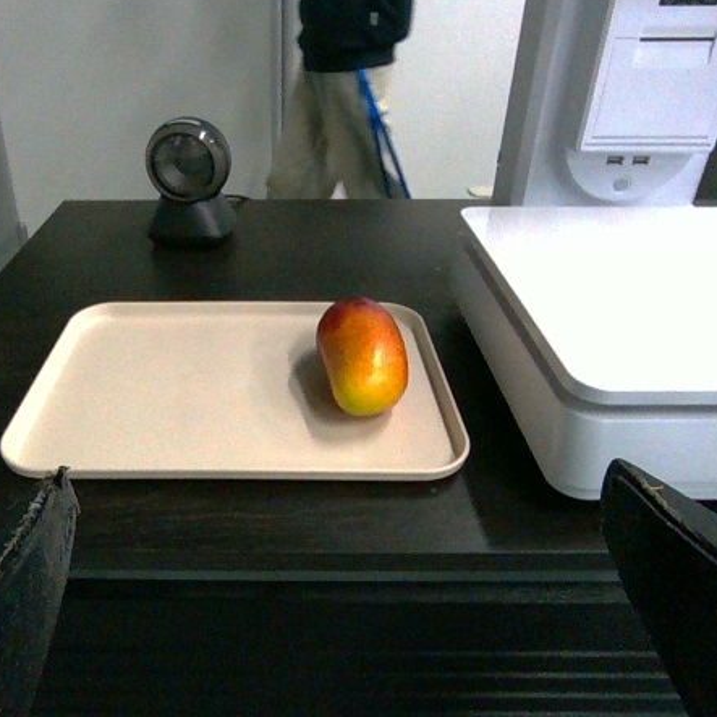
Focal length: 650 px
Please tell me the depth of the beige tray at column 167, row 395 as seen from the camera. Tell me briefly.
Maybe 48.5 cm.
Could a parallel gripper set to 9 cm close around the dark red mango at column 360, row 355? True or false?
True
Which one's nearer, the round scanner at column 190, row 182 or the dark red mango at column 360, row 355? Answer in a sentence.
The dark red mango is closer.
